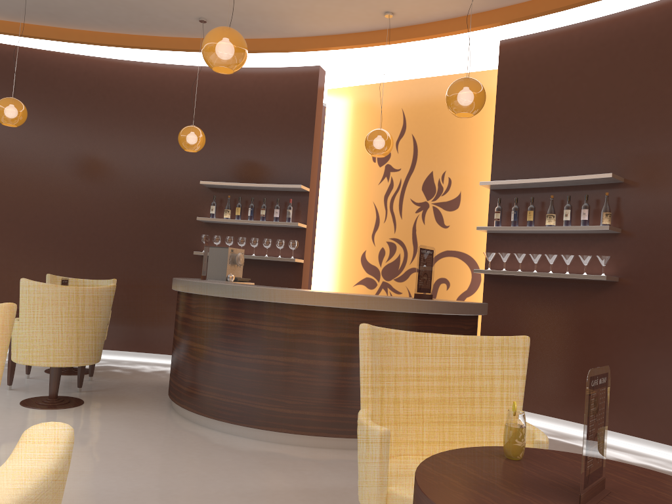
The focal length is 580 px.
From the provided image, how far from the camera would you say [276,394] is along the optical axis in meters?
4.13

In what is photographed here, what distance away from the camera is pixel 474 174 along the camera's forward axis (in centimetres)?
682

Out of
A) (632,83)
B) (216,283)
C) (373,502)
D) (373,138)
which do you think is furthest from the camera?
(373,138)

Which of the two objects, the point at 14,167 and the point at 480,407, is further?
the point at 14,167

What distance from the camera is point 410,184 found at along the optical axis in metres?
7.23

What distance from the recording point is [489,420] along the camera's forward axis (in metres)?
2.48

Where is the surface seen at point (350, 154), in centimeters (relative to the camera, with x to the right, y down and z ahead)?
(20, -129, 770)

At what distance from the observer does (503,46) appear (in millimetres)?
5996

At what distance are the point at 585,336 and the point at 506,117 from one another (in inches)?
90.0

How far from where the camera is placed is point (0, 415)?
4.30 meters

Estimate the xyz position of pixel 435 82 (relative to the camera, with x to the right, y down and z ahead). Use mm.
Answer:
(1226, -2092, 7176)

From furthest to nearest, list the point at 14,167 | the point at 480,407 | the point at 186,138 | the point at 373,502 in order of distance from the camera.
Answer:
the point at 14,167, the point at 186,138, the point at 480,407, the point at 373,502

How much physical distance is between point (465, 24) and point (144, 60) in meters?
4.20

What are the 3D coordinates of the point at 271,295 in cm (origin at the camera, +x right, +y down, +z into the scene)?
(-46, 31, 414)

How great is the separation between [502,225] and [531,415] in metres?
1.86

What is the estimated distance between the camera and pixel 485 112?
6.82 m

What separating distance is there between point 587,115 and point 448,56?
1.98m

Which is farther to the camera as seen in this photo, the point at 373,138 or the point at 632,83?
the point at 373,138

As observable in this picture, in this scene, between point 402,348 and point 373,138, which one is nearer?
point 402,348

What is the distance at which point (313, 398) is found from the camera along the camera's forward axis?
13.5 ft

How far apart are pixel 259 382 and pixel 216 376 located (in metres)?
0.38

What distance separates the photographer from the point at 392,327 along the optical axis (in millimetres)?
4204

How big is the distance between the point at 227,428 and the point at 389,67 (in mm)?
4846
